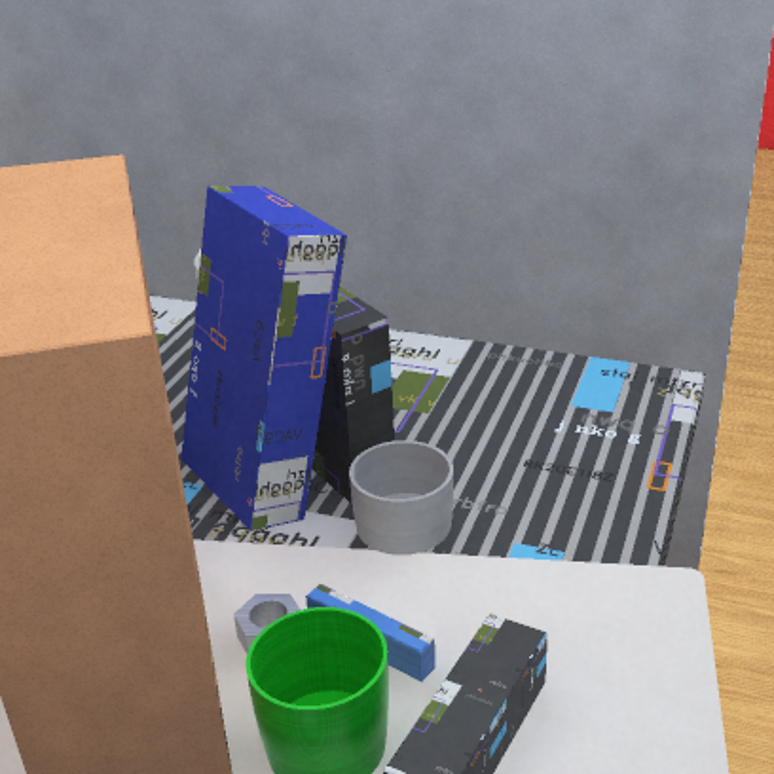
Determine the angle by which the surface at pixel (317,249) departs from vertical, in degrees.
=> 0°
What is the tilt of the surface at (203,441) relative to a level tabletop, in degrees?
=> 76°
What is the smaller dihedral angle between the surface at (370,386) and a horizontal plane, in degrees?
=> 90°
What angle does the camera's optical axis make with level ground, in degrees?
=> 31°
